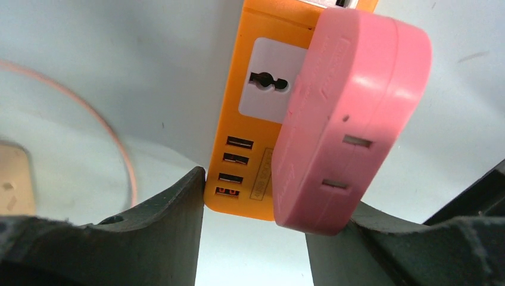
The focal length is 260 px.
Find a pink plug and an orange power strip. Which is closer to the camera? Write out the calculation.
Pink plug: at (360, 84), depth: about 6.0 cm
Orange power strip: at (277, 22), depth: about 9.6 cm
Comparison: 6.0 < 9.6
Closer: pink plug
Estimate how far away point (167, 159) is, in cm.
16.6
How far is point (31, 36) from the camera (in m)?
0.127
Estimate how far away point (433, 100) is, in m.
0.151
